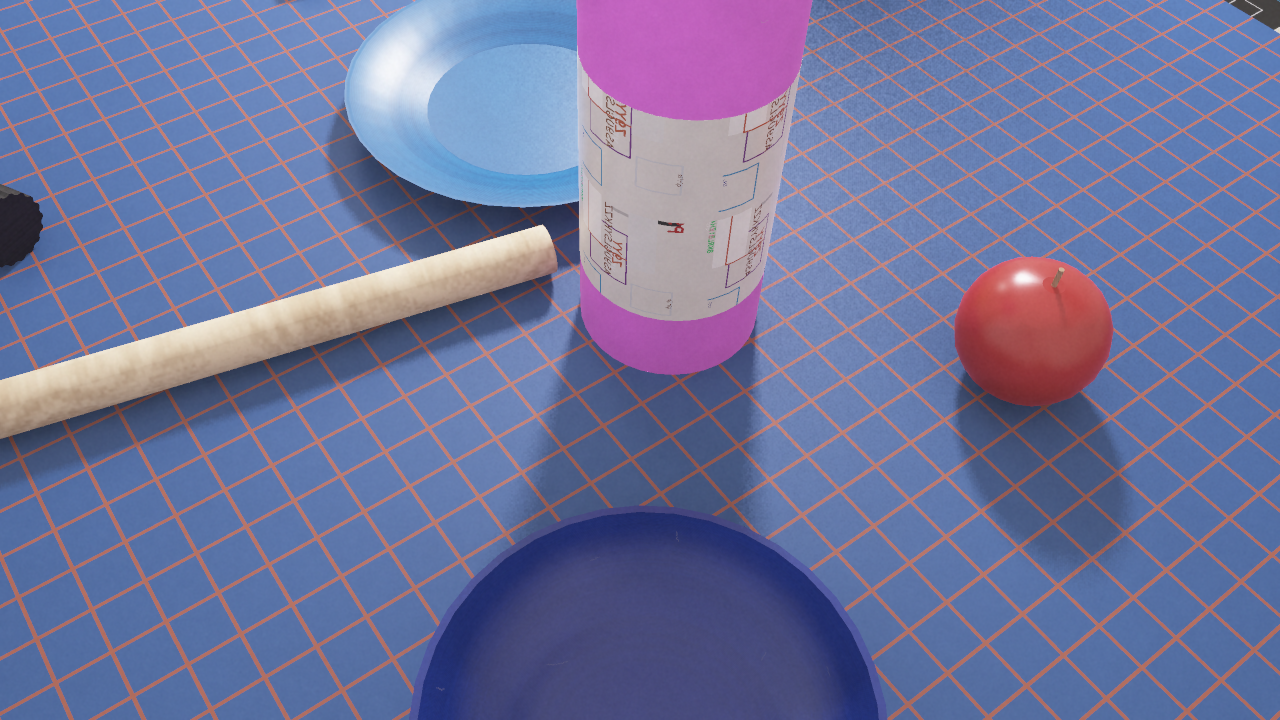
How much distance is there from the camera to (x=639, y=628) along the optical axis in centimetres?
45.3

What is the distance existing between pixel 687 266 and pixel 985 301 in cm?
13.6

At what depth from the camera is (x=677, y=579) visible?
45.4 cm

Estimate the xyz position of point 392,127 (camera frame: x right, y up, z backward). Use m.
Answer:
(-0.135, 0.127, -0.620)

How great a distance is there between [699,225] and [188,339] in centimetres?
23.7

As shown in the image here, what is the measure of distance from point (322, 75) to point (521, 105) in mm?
122

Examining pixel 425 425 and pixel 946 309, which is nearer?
pixel 425 425

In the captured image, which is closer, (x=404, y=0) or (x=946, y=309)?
(x=946, y=309)

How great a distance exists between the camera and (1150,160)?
64.4 cm

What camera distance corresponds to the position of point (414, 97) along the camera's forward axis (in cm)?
64.5

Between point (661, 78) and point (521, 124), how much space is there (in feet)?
0.816

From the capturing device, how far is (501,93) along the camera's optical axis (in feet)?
2.148

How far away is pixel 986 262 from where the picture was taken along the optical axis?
0.591 meters

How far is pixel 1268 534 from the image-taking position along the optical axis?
496 millimetres

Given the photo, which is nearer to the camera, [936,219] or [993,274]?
[993,274]

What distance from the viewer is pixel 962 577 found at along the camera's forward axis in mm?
478

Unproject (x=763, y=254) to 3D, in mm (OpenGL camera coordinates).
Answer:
(55, 47, -507)
